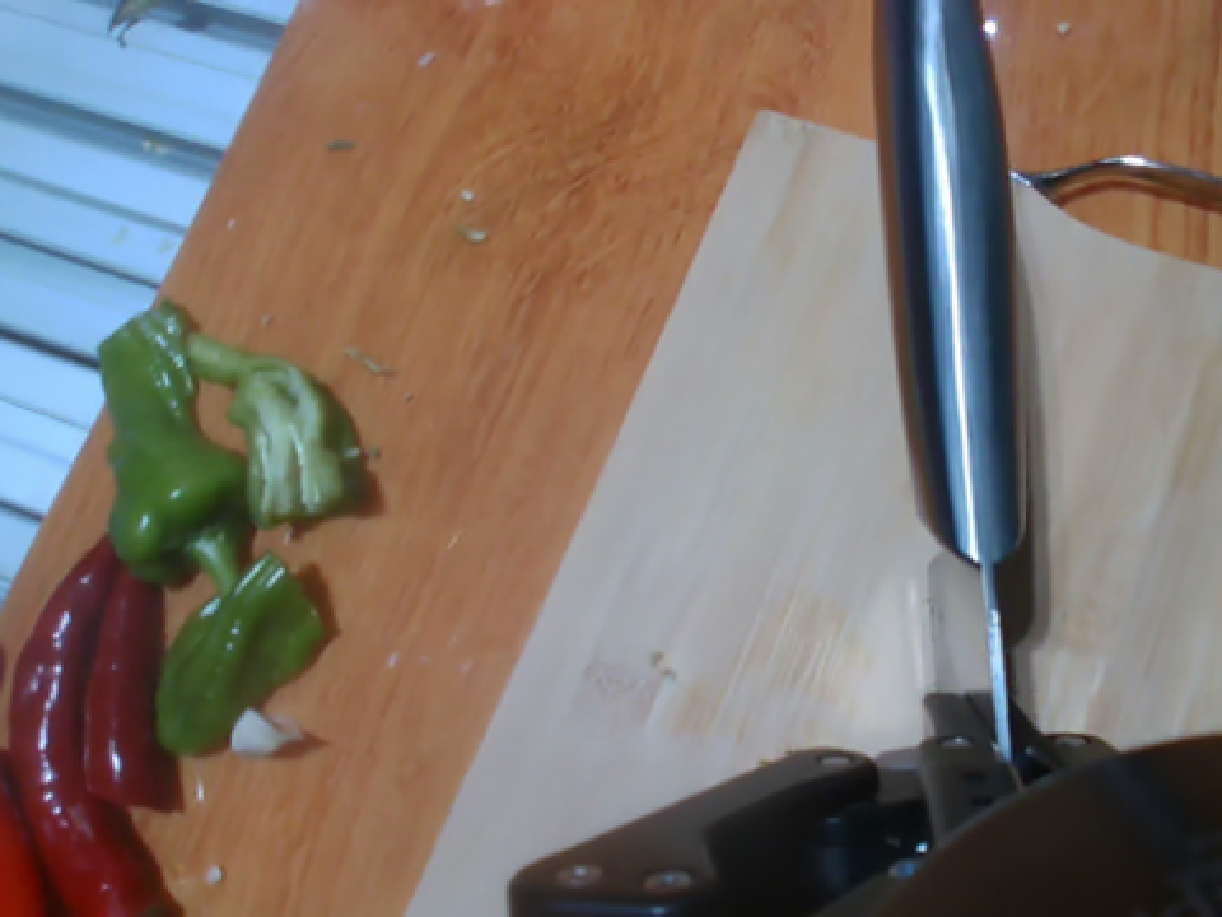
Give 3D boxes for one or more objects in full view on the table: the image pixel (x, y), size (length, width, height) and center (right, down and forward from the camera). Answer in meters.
green pepper: [263, 632], [0.053, 0.027, 0.020], [-0.094, 0.051, 0.312] m
green pepper: [179, 508], [0.085, 0.035, 0.023], [-0.116, -0.005, 0.332] m
green pepper: [304, 452], [0.071, 0.031, 0.019], [-0.087, -0.011, 0.329] m

